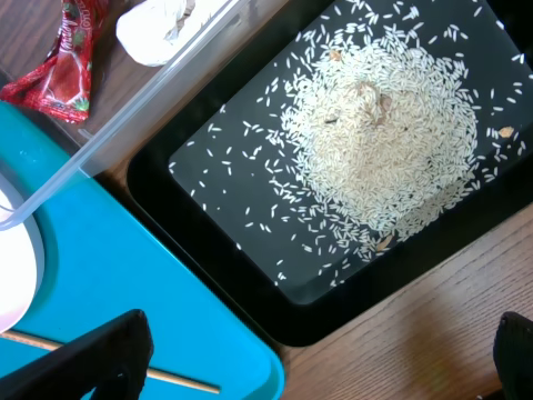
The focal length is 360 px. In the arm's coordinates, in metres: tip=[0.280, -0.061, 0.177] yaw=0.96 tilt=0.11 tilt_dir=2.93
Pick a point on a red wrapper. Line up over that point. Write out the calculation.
Red wrapper: pixel (51, 90)
Where the gripper would land: (333, 166)
Offset right in the image: about -0.202 m
Offset up in the image: about 0.054 m
Image right, in the arm's axes = (cos(yaw), sin(yaw)) = (cos(0.96), sin(0.96)) = (0.574, 0.819)
Image up, in the arm's axes = (-sin(yaw), cos(yaw)) = (-0.819, 0.574)
Move = offset right * image right + offset up * image up = -0.202 * (0.574, 0.819) + 0.054 * (-0.819, 0.574) = (-0.160, -0.134) m
New position = tip + move = (0.280, -0.061) + (-0.160, -0.134) = (0.120, -0.195) m
Length of the move = sqrt((-0.160)^2 + (-0.134)^2) = 0.209 m
Lined up already (within 0.02 m)? 0.209 >= 0.02, so no
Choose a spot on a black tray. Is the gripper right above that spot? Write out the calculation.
Black tray: pixel (300, 309)
Where the gripper would land: (333, 166)
Offset right in the image: about -0.026 m
Offset up in the image: about -0.125 m
Image right, in the arm's axes = (cos(yaw), sin(yaw)) = (cos(0.96), sin(0.96)) = (0.574, 0.819)
Image up, in the arm's axes = (-sin(yaw), cos(yaw)) = (-0.819, 0.574)
Move = offset right * image right + offset up * image up = -0.026 * (0.574, 0.819) + (-0.125) * (-0.819, 0.574) = (0.087, -0.093) m
New position = tip + move = (0.280, -0.061) + (0.087, -0.093) = (0.367, -0.154) m
Length of the move = sqrt(0.087^2 + (-0.093)^2) = 0.127 m
Lined up (within 0.02 m)? 0.127 >= 0.02, so no
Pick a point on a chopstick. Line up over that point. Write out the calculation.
Chopstick: pixel (21, 338)
Where the gripper would land: (333, 166)
Offset right in the image: about -0.291 m
Offset up in the image: about -0.171 m
Image right, in the arm's axes = (cos(yaw), sin(yaw)) = (cos(0.96), sin(0.96)) = (0.574, 0.819)
Image up, in the arm's axes = (-sin(yaw), cos(yaw)) = (-0.819, 0.574)
Move = offset right * image right + offset up * image up = -0.291 * (0.574, 0.819) + (-0.171) * (-0.819, 0.574) = (-0.027, -0.336) m
New position = tip + move = (0.280, -0.061) + (-0.027, -0.336) = (0.253, -0.397) m
Length of the move = sqrt((-0.027)^2 + (-0.336)^2) = 0.337 m
Lined up already (within 0.02 m)? 0.337 >= 0.02, so no
